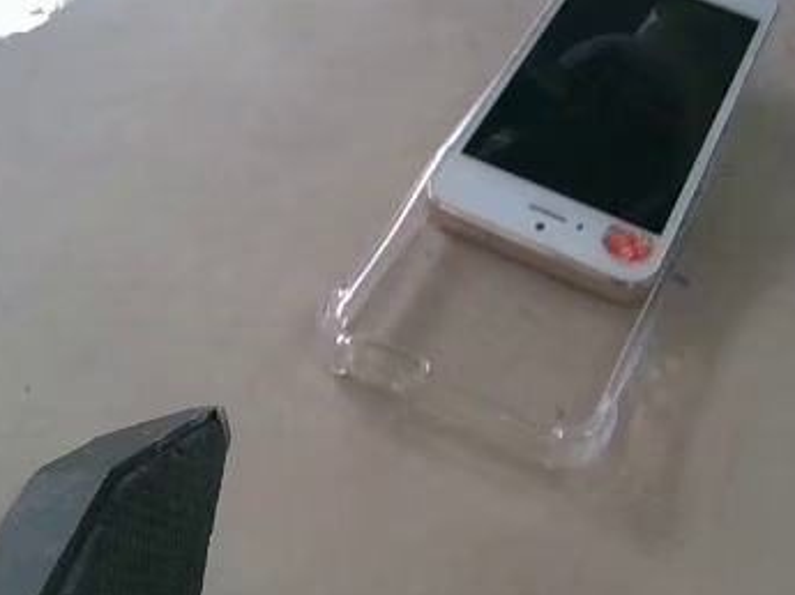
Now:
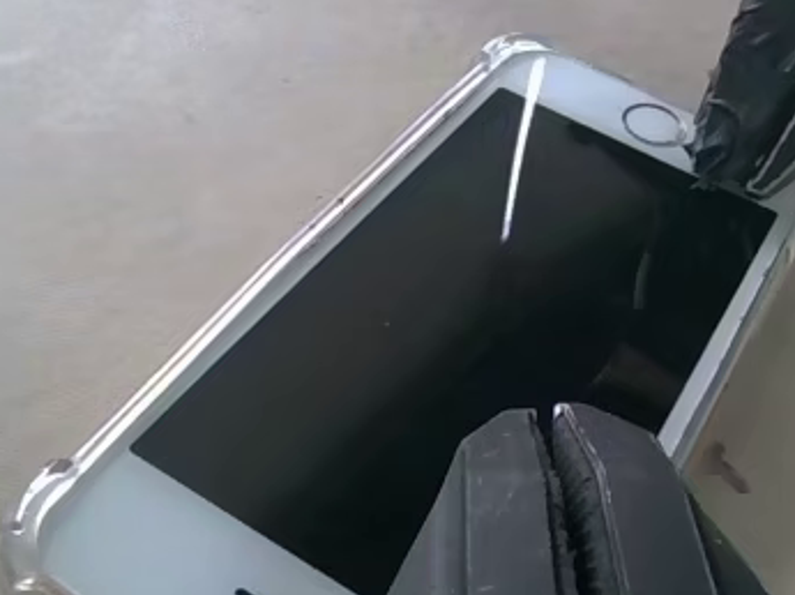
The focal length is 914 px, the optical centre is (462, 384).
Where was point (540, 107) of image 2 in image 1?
moved
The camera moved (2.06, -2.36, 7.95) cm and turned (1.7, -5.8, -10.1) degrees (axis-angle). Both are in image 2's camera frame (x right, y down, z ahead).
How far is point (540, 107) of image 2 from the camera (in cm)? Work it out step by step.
In image 1: it moved, so can't triangulate
Depth ≈ 15.3 cm
